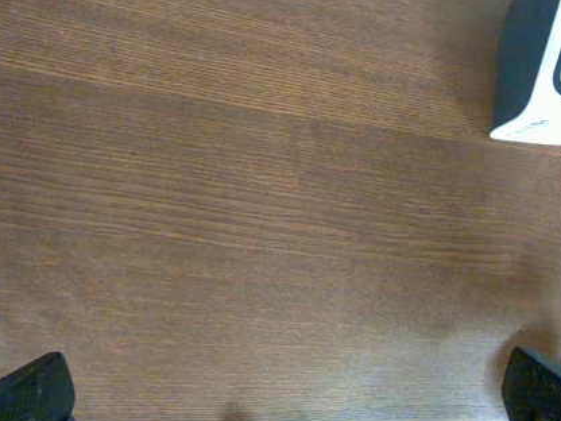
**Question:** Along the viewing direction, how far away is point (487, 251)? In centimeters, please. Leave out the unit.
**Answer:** 36.4

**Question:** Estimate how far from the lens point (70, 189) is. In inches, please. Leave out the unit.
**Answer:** 12.1

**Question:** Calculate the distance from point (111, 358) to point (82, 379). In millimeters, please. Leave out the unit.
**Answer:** 24

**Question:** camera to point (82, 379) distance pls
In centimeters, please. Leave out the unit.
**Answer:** 31.2

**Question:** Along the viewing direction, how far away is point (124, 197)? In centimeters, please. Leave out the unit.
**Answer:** 31.4

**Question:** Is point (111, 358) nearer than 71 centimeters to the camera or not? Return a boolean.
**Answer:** true

